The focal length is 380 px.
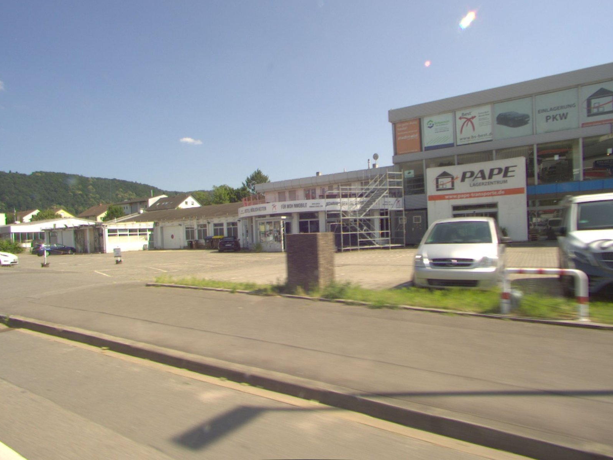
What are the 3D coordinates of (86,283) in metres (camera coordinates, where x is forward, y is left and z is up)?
(11.12, 6.56, -1.53)

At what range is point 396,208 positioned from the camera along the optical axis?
100.0 feet

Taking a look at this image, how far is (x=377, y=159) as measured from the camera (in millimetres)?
40055

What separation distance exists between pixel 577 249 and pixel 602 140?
86.9ft

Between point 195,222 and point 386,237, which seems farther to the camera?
point 195,222

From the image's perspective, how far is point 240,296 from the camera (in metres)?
7.64

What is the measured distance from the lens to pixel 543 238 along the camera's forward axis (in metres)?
27.6

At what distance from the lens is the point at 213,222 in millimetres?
46276

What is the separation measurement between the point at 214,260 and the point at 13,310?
14934mm

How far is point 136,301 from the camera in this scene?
771 cm

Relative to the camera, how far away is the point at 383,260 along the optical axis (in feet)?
61.9

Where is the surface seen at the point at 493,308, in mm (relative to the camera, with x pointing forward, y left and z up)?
(5728, -2846, -1147)

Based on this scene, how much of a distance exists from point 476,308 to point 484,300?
320 mm

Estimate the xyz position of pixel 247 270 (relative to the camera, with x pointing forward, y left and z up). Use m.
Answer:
(15.11, 2.36, -1.58)

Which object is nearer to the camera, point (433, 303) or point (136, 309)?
point (433, 303)

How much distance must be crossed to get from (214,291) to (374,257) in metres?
14.1

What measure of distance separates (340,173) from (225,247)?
1259cm

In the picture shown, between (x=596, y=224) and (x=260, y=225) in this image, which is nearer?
(x=596, y=224)

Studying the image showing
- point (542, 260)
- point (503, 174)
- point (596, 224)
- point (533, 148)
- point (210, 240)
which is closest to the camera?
point (596, 224)

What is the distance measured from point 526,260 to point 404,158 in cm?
1677

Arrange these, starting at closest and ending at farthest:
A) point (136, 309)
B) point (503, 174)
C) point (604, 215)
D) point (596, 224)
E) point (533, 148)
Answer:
point (136, 309), point (596, 224), point (604, 215), point (503, 174), point (533, 148)

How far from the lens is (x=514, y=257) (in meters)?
17.7

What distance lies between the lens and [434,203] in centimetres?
2872
